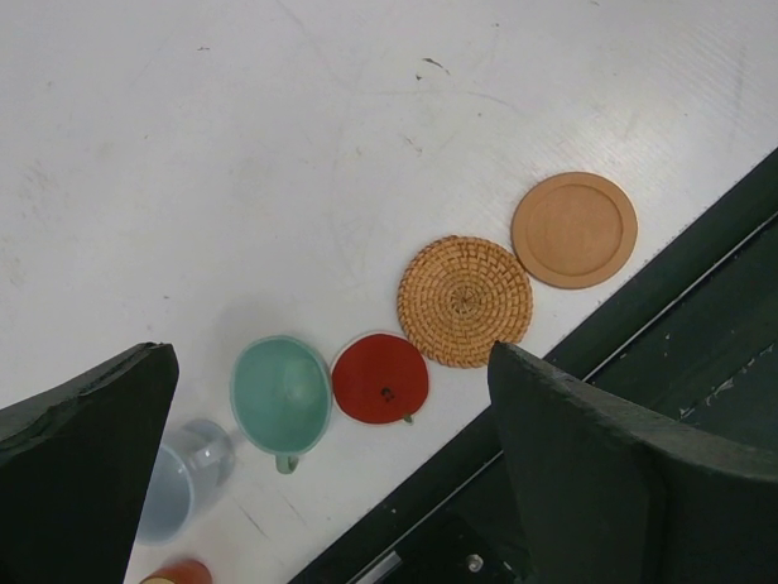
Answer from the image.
Can the hand, opened 14 centimetres, get around the red coaster at (x=379, y=368)? Reply YES or NO. -> YES.
Does the tan coaster at (x=465, y=300) measure less than 20 centimetres from side to side? Reply YES or NO. -> YES.
distance from camera to the red coaster at (x=379, y=368) (centimetres)? -> It's roughly 47.1 centimetres from the lens.
At what distance from the camera does the mint green cup at (x=279, y=384) appear (centimetres)? -> It's about 48.5 centimetres away.
